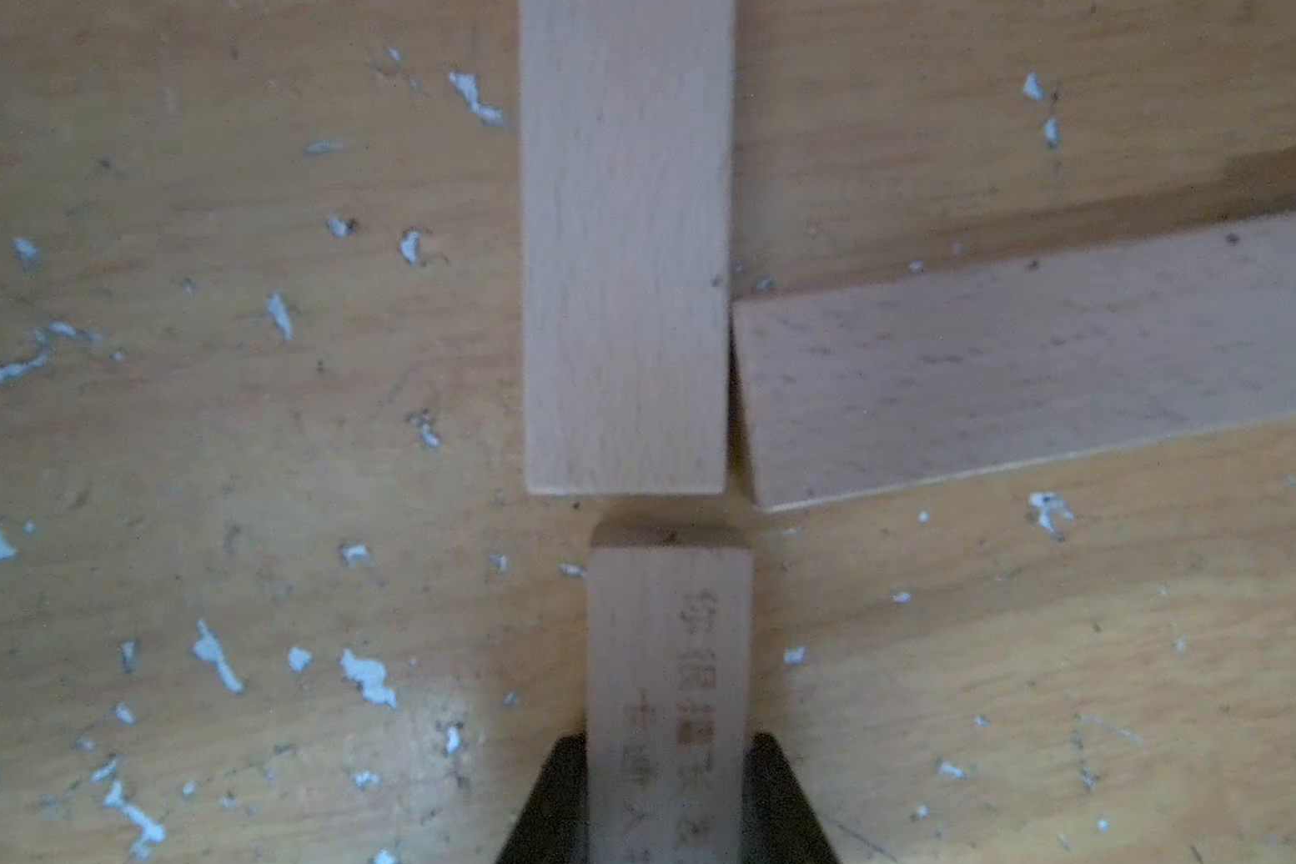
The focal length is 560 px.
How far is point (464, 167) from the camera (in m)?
0.082
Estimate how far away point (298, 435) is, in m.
0.085
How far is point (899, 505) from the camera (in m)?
0.091
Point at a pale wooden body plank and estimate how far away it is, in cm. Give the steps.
Pixel: (1022, 375)
Opposite edges: (1017, 259), (1050, 459)
Size in the image = √((1050 - 1017)² + (459 - 259)²) = 203 px
True size ≈ 2.8 cm
Depth = focal length · true size / size in the image = 560 · 2.8 / 203 = 7.7 cm
